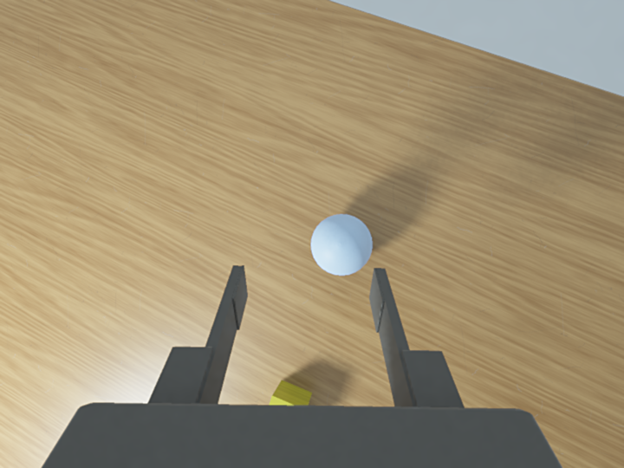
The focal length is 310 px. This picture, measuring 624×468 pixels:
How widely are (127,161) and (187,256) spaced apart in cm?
9.4

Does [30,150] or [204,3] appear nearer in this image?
[204,3]

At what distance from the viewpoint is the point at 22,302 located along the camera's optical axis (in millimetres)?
269

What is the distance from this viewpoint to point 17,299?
27.0 centimetres

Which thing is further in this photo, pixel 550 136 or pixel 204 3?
pixel 204 3

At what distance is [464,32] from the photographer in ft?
3.49

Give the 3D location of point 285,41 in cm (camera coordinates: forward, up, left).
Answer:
(23.7, 14.6, 2.0)

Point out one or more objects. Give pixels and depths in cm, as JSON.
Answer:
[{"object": "ball", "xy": [341, 244], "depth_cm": 18.6}]

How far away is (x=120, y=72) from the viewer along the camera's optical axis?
0.851ft

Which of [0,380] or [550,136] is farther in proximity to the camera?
[0,380]

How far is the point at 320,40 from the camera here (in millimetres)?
232

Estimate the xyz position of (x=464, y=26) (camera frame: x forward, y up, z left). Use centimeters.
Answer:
(106.3, 70.4, -51.9)

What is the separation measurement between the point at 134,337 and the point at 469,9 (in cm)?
135.2

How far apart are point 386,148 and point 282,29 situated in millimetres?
122

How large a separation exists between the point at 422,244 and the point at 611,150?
13.0cm

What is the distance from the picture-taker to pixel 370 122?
0.737 feet

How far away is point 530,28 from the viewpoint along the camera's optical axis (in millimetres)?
1029

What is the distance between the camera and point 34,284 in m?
0.27
